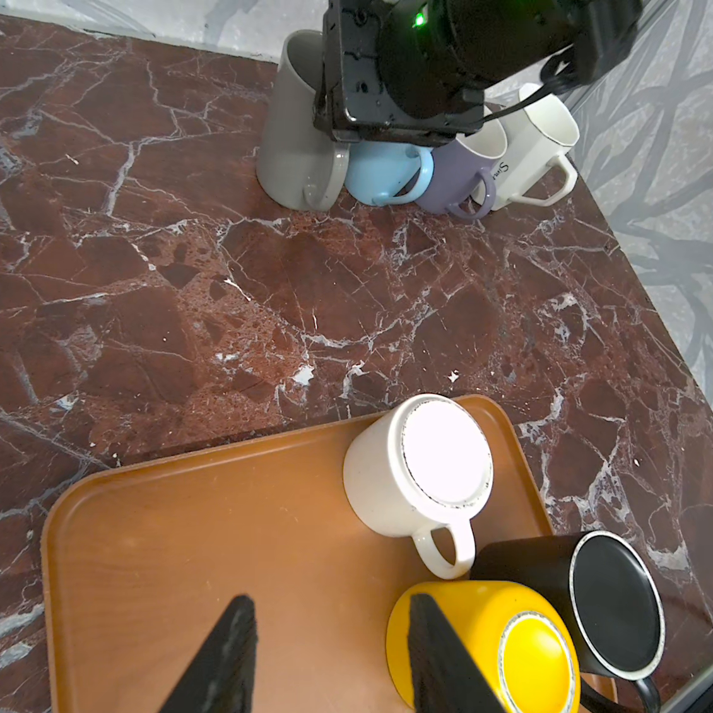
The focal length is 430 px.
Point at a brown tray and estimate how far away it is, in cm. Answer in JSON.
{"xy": [181, 532], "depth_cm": 28.2}
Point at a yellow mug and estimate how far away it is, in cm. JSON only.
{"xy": [509, 626], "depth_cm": 23.4}
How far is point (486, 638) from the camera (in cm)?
23.0
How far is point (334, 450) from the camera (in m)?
0.343
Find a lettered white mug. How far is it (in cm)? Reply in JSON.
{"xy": [417, 464], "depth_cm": 27.2}
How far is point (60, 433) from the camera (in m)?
0.280
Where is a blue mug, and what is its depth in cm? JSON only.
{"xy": [383, 164], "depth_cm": 41.2}
